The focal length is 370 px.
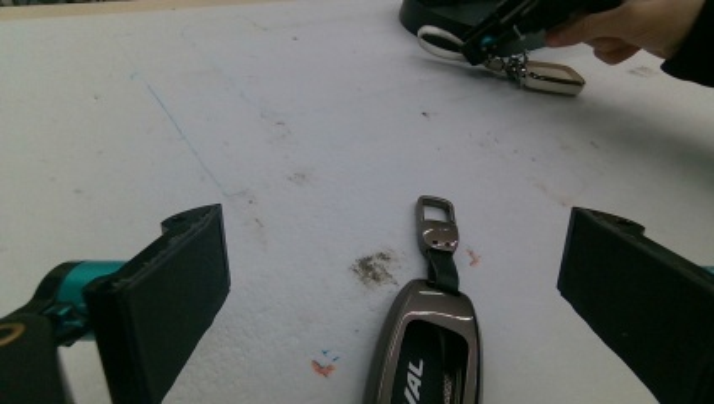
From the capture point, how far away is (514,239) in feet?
0.699

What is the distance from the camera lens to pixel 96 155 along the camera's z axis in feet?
0.673

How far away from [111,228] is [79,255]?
0.058 feet

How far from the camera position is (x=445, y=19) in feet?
1.233

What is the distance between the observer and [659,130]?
34.7 cm

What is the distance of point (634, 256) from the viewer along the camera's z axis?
0.073m

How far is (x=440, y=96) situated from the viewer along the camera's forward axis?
1.051 feet

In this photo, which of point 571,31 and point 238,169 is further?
point 571,31

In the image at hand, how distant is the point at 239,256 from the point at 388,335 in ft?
0.261

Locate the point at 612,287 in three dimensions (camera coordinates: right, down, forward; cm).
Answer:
(5.5, 1.8, 7.9)

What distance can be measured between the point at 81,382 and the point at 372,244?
0.422ft

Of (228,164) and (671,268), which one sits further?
(228,164)

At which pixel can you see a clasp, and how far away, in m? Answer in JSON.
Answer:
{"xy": [436, 223], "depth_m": 0.204}

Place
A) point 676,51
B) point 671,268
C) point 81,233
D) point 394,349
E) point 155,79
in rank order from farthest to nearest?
1. point 676,51
2. point 155,79
3. point 81,233
4. point 394,349
5. point 671,268

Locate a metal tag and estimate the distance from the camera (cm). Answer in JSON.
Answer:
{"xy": [553, 78], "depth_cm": 35.5}

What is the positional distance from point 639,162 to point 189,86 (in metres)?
0.361

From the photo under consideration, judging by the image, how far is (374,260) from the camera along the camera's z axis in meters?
0.186

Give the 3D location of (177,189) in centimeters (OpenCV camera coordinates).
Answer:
(-9.8, -0.7, 19.8)

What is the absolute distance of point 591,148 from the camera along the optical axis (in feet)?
0.986
